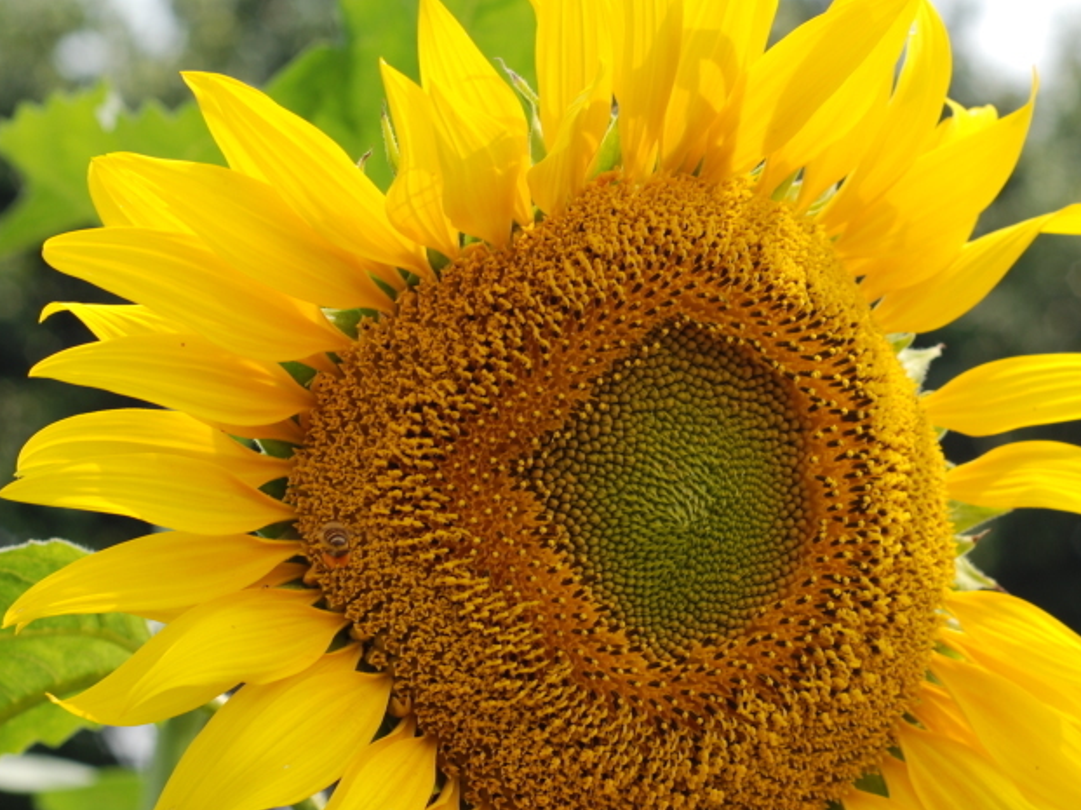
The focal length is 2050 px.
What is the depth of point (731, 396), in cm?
48.5
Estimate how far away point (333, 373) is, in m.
0.45
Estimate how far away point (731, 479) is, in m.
0.48
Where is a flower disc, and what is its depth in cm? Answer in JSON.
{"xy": [636, 521], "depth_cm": 46.8}
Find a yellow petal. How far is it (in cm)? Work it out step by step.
Pixel: (194, 290)
Edge pixels: (58, 236), (343, 345)
Size in pixels = sqrt((343 - 58)**2 + (345 - 236)**2) = 305 px
Physical size ~ 6.5 cm
Distance = focal length * physical size / size in pixels = 2050 * 6.5 / 305 = 43.7 cm
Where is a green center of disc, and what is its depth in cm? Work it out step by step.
Pixel: (678, 486)
Edge pixels: (674, 650), (684, 323)
Size in pixels = sqrt((684 - 674)**2 + (650 - 323)**2) = 327 px
Physical size ~ 7.6 cm
Distance = focal length * physical size / size in pixels = 2050 * 7.6 / 327 = 47.6 cm
